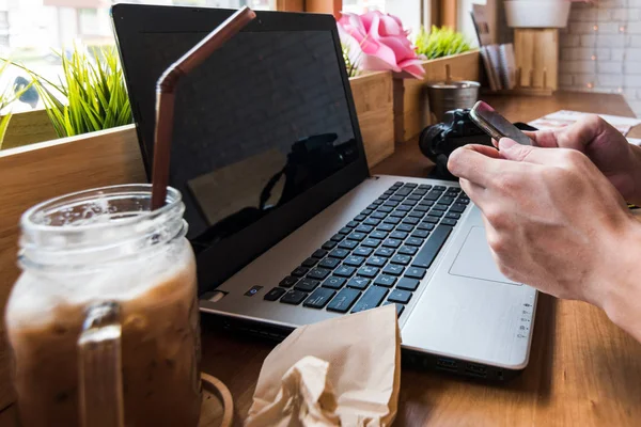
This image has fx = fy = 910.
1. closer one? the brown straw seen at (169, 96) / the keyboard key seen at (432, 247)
Between the keyboard key seen at (432, 247) and the brown straw seen at (169, 96), the nearer to the camera turns out to be the brown straw.
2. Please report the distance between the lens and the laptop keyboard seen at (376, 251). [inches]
The camera is separated from the laptop keyboard seen at (376, 251) by 32.3 in.
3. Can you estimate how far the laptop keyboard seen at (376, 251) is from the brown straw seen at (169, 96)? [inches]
The estimated distance from the laptop keyboard seen at (376, 251) to the brown straw seen at (169, 96) is 13.0 in.
